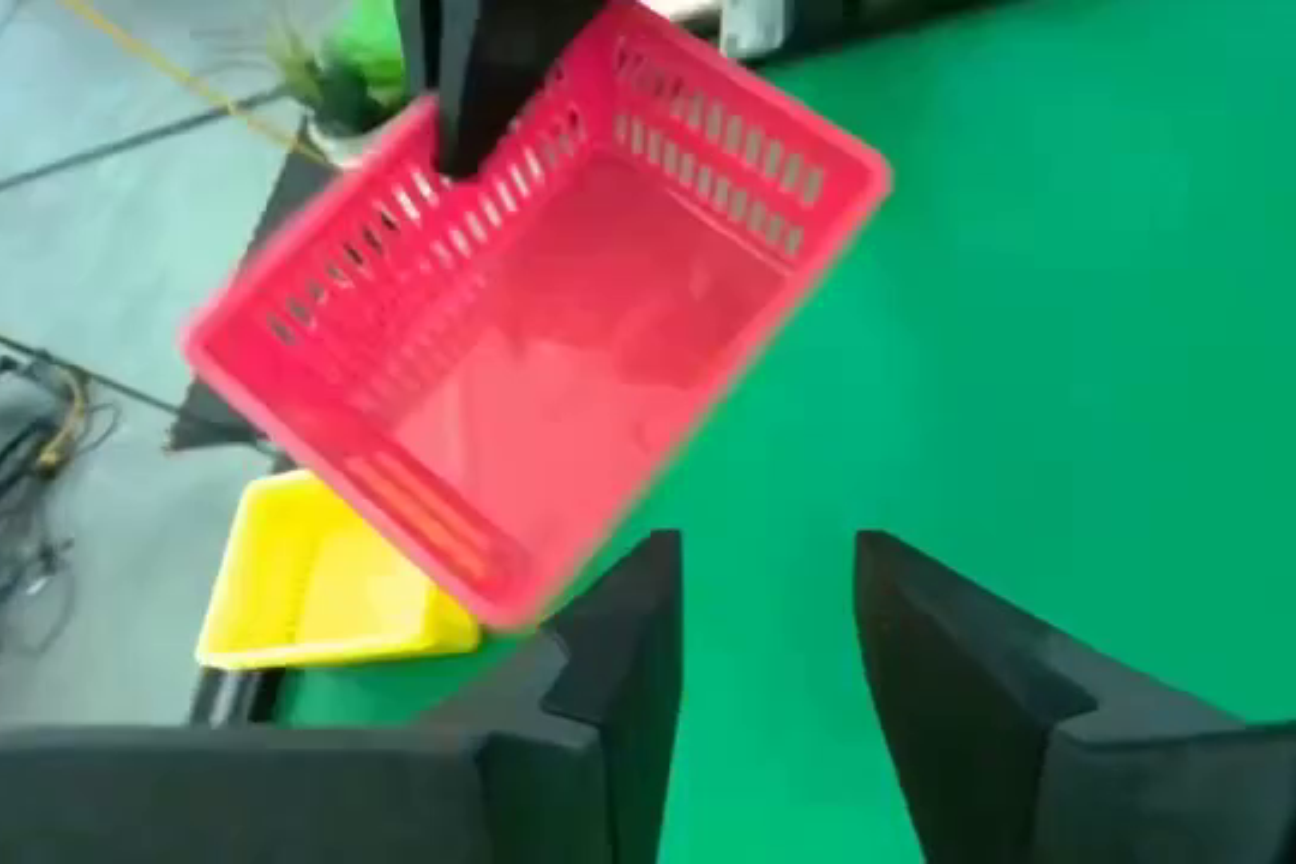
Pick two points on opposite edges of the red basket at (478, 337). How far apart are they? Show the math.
True size ~ 14.5 cm
Edge pixels: (344, 495), (714, 50)
Size in pixels = sqrt((714 - 344)**2 + (495 - 50)**2) = 579 px
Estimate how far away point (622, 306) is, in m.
0.241
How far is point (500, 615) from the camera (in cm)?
16.8
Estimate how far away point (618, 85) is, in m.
0.228
